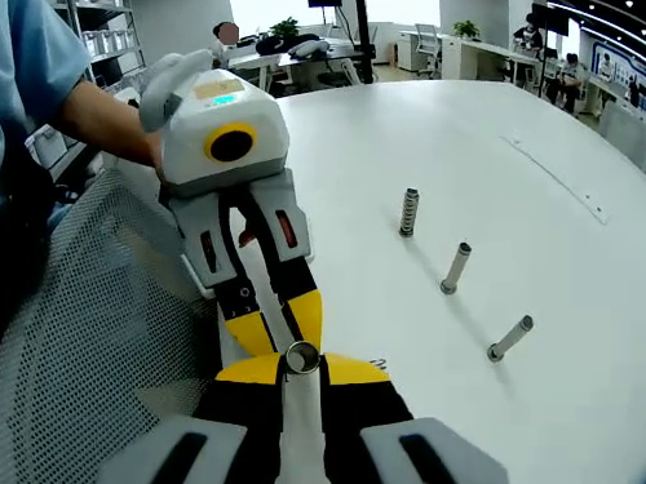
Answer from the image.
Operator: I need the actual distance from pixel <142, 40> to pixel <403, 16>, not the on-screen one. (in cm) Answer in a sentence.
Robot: A straight line from pixel <142, 40> to pixel <403, 16> would be 433.1 cm long.
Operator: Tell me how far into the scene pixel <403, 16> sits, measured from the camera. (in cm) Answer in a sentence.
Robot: The camera sees pixel <403, 16> at a depth of 331.7 cm.
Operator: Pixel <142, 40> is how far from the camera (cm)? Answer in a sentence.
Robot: Pixel <142, 40> lies at roughly 265.2 cm from the camera.
